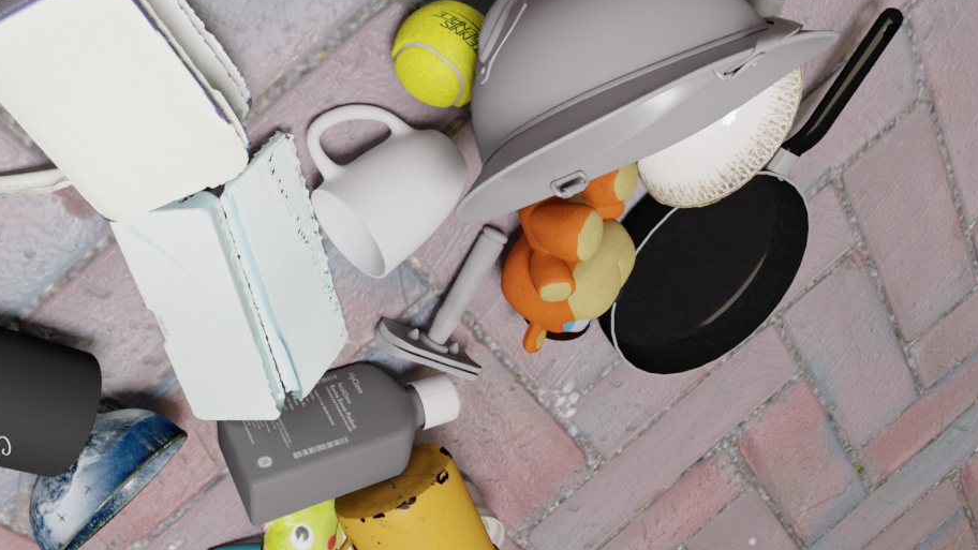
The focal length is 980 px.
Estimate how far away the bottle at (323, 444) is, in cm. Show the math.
Edges: (230, 473), (457, 390)
Physical size: about 17.8 cm
Size in the image = sqrt((457 - 230)^2 + (473 - 390)^2) = 242 px
Depth = focal length * physical size / size in the image = 980 * 17.8 / 242 = 72.1 cm
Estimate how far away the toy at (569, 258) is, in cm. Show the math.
Edges: (636, 164), (529, 353)
Physical size: about 15.8 cm
Size in the image = sqrt((636 - 529)^2 + (353 - 164)^2) = 217 px
Depth = focal length * physical size / size in the image = 980 * 15.8 / 217 = 71.4 cm
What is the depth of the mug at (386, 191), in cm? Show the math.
Edges: (377, 105), (377, 278)
Physical size: about 11.3 cm
Size in the image = 278 - 105 = 173 px
Depth = focal length * physical size / size in the image = 980 * 11.3 / 173 = 64.0 cm
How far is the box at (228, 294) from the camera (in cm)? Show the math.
Edges: (182, 201), (277, 418)
Physical size: about 15.7 cm
Size in the image = sqrt((277 - 182)^2 + (418 - 201)^2) = 237 px
Depth = focal length * physical size / size in the image = 980 * 15.7 / 237 = 64.9 cm
